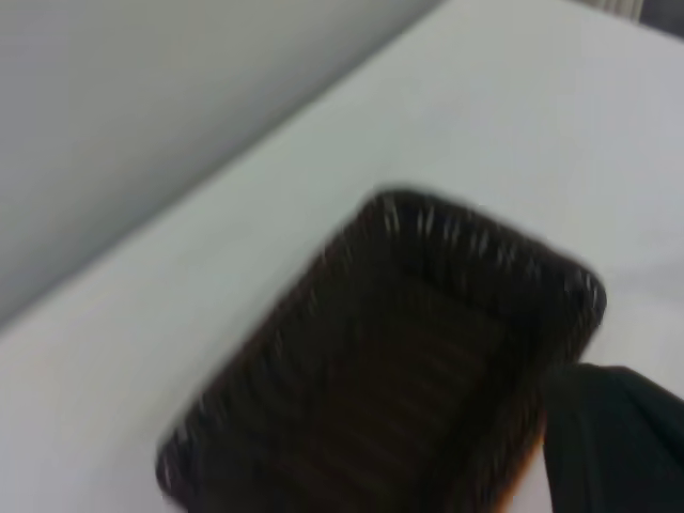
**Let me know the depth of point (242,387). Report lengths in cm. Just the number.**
49.6

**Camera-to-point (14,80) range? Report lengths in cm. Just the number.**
58.2

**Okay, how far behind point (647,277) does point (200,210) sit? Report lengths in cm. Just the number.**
10.0

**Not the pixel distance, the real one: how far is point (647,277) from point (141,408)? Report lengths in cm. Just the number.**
48.6

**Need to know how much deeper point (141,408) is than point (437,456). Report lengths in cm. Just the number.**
8.2

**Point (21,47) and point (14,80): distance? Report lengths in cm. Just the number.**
3.0

